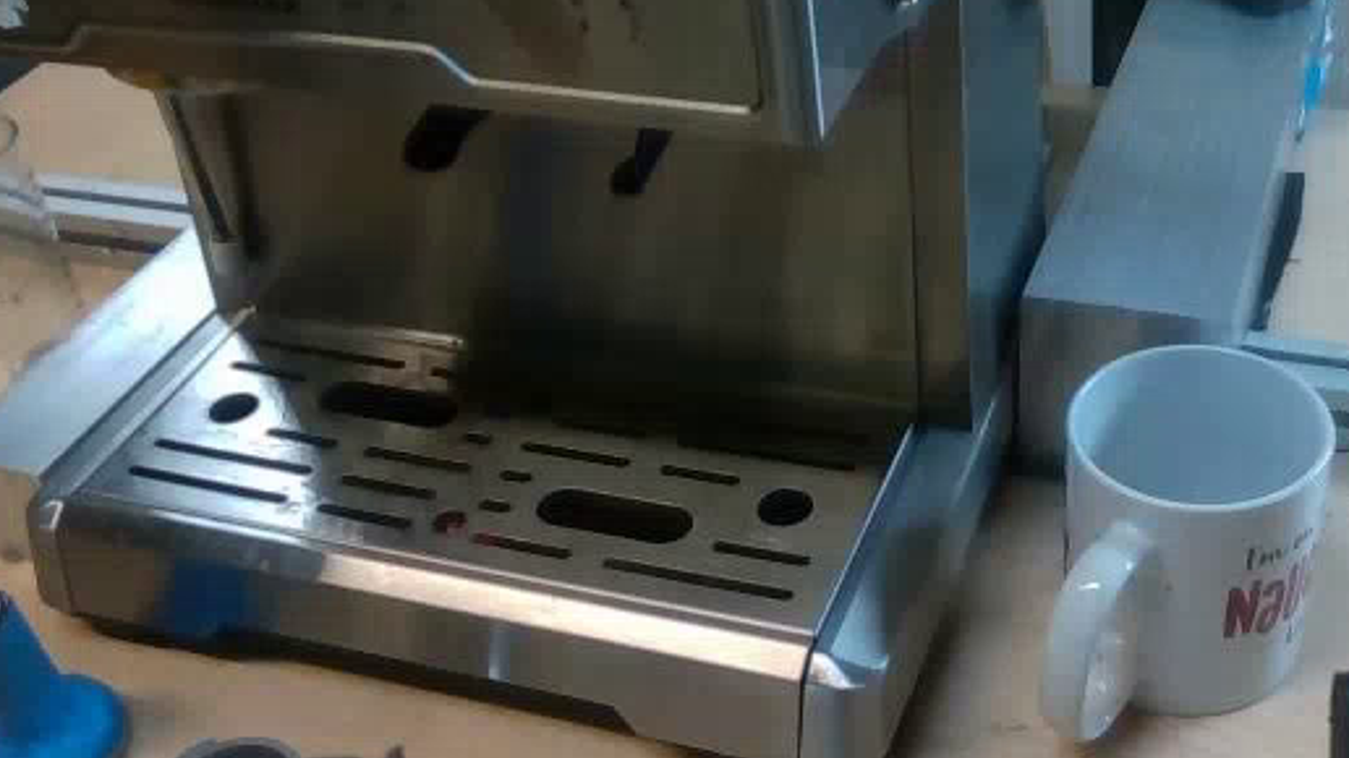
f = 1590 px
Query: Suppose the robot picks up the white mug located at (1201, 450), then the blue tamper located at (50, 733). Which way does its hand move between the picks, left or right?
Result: left
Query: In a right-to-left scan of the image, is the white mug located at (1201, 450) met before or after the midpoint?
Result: before
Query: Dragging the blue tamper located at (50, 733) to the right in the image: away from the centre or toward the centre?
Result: toward the centre
